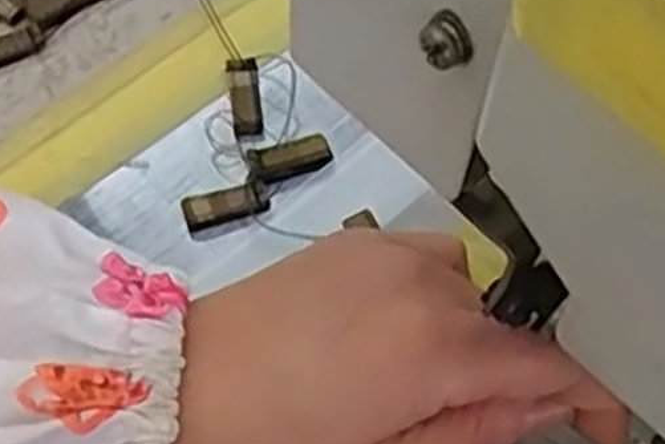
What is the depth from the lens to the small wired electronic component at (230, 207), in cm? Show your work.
Opposite edges: (183, 217), (268, 192)
True span across the line of sight ≈ 2.7 cm
Span in pixels = sqrt((268 - 183)^2 + (217 - 192)^2) = 89 px
Focal length ≈ 970 px
Distance from the camera = focal length * true span / span in pixels = 970 * 2.7 / 89 = 29.4 cm
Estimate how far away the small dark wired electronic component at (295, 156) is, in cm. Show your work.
Opposite edges: (249, 170), (331, 150)
True span across the line of sight ≈ 2.6 cm
Span in pixels = sqrt((331 - 249)^2 + (170 - 150)^2) = 84 px
Distance from the camera = focal length * true span / span in pixels = 970 * 2.6 / 84 = 30.0 cm
